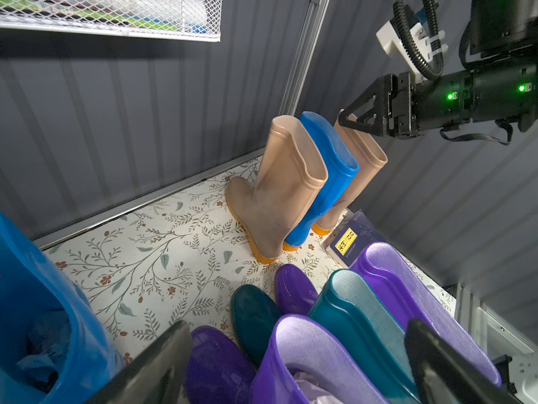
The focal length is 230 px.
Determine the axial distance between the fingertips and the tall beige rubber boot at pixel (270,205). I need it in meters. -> I'd say 0.312 meters.
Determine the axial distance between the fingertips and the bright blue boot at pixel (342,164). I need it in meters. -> I'd say 0.288 meters.
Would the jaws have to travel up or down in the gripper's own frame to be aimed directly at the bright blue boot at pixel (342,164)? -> You'd move down.
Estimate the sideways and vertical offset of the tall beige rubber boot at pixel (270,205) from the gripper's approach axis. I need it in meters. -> You'd move 0.048 meters left and 0.109 meters down.
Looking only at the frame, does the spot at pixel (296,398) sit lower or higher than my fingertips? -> In the frame, the spot at pixel (296,398) appears lower than the fingertips.
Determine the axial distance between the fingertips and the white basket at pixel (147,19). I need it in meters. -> I'd say 0.252 meters.
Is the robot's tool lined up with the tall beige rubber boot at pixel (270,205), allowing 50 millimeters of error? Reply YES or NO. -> NO
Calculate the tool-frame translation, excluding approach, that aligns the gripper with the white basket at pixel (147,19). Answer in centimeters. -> It's 16.8 centimeters left and 14.5 centimeters up.
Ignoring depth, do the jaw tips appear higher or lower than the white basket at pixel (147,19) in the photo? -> In the photo, the jaw tips appear lower than the white basket at pixel (147,19).
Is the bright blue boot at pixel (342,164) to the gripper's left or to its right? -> My answer: right.
